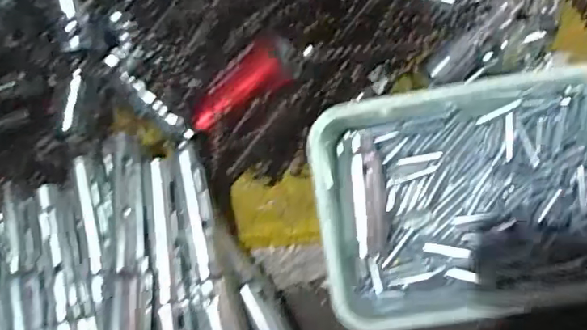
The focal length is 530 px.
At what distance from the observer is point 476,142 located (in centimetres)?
30.9

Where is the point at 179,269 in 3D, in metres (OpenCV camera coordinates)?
(-0.064, 0.061, 0.312)

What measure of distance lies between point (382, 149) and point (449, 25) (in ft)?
0.262

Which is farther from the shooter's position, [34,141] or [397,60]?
[34,141]

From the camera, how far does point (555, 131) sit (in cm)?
29.1

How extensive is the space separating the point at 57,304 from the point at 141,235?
6.4 cm

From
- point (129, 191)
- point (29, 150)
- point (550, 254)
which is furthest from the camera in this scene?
point (29, 150)

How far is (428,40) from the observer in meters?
0.306

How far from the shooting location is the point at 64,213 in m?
0.330

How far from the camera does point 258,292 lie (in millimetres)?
320

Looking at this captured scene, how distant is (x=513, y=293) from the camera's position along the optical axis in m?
0.288

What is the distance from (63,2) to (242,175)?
0.134 meters

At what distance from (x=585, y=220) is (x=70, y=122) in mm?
307

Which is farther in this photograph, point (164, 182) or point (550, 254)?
point (164, 182)

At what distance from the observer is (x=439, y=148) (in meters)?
0.313

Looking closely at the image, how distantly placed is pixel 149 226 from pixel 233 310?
0.221 ft

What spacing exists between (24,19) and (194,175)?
0.134 m

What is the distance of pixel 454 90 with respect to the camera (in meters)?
0.306

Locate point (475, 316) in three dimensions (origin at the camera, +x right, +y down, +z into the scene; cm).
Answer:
(10.2, 8.5, 28.2)

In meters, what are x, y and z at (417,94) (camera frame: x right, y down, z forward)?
(0.073, -0.040, 0.304)

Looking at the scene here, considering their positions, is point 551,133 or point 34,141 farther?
point 34,141

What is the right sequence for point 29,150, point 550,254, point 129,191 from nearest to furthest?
point 550,254, point 129,191, point 29,150

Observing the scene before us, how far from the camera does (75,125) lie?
342 mm
